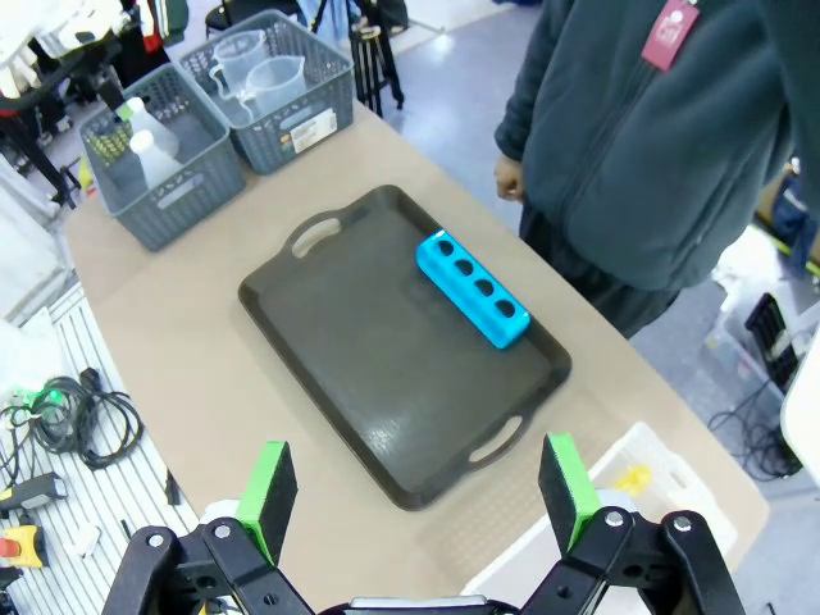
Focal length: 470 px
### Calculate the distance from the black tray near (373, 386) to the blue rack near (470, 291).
17.2 centimetres

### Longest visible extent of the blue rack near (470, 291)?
17.6 centimetres

